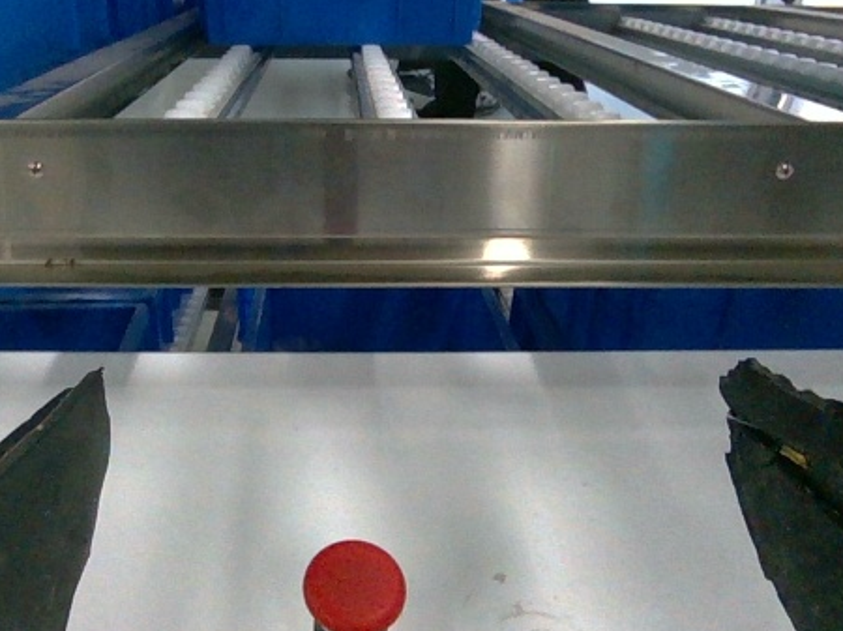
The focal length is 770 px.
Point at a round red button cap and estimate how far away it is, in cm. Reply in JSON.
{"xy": [354, 585], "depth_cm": 28.8}
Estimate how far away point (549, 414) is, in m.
0.465
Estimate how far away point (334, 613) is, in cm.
28.0
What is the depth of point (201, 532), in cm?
39.2
